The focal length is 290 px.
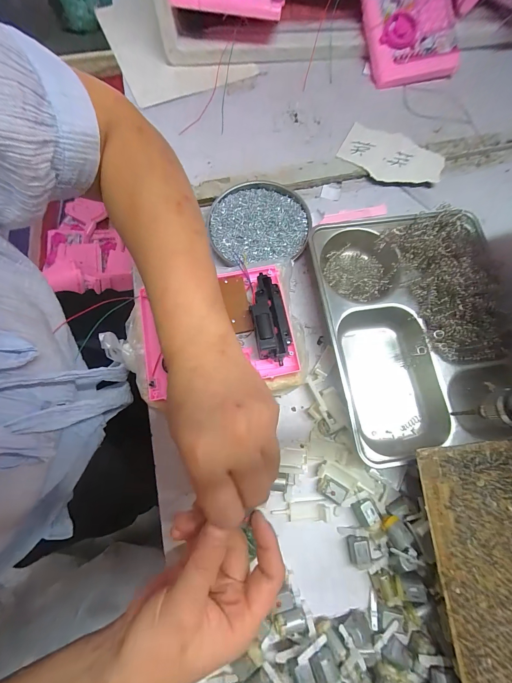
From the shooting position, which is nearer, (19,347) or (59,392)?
(19,347)

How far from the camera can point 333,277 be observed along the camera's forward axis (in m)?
0.371

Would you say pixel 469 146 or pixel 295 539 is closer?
pixel 295 539

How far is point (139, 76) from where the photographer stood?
556 millimetres

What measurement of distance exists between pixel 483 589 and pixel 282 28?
2.448ft

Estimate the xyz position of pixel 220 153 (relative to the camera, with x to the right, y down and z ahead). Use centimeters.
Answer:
(-5.2, -27.7, 43.2)

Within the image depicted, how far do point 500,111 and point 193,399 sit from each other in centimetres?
67.7

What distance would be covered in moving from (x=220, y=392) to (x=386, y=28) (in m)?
0.595

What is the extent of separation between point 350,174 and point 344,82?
18.0 centimetres

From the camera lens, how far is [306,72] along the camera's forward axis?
1.566 feet

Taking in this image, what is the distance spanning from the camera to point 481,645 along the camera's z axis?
0.236m

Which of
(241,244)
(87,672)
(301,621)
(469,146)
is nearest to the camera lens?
(87,672)

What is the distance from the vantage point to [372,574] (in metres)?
0.289

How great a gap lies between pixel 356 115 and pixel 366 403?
44.7cm

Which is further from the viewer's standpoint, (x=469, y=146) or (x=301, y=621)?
(x=469, y=146)

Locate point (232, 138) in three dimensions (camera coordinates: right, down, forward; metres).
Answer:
(-0.035, -0.305, 0.441)

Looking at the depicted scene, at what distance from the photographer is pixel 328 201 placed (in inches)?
16.76

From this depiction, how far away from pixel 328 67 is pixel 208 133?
243 millimetres

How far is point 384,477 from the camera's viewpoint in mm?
318

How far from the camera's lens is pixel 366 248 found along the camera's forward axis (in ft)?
1.253

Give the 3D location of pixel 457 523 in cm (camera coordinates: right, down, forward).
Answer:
(17.8, 16.0, 25.8)

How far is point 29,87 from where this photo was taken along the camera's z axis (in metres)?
0.188

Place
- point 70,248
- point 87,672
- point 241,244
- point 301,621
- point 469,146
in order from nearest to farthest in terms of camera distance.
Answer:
1. point 87,672
2. point 301,621
3. point 241,244
4. point 469,146
5. point 70,248
